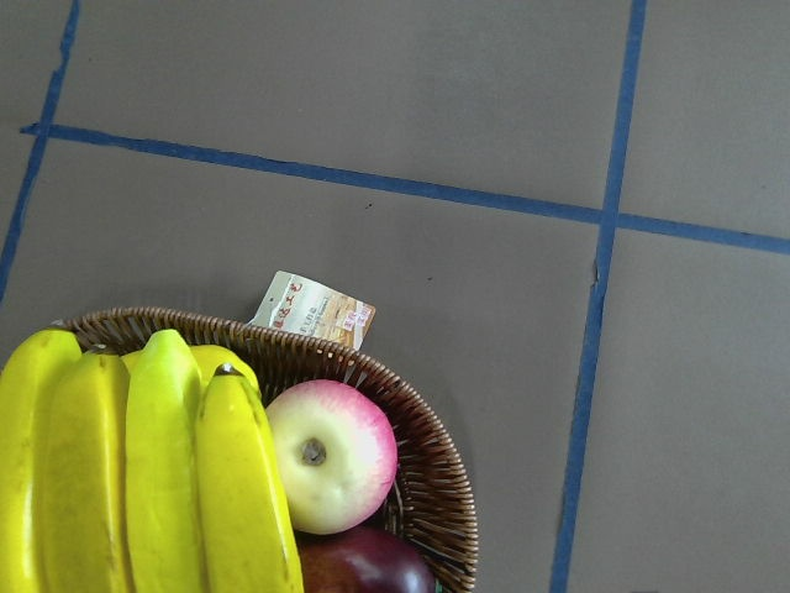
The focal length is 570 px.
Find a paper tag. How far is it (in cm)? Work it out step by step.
Pixel: (311, 310)
Edge pixels: (264, 297), (370, 323)
Apparent span = √((370 − 264)² + (323 − 297)²) = 109 px
Physical span ≈ 7.2 cm
Depth = focal length × physical span / apparent span = 570 × 7.2 / 109 = 37.7 cm
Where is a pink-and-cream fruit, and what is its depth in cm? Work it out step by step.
Pixel: (332, 456)
Edge pixels: (318, 379), (355, 526)
Apparent span = √((355 − 318)² + (526 − 379)²) = 152 px
Physical span ≈ 7.9 cm
Depth = focal length × physical span / apparent span = 570 × 7.9 / 152 = 29.6 cm
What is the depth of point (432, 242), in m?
0.384
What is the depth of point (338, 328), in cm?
37.2
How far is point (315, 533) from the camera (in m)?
0.300
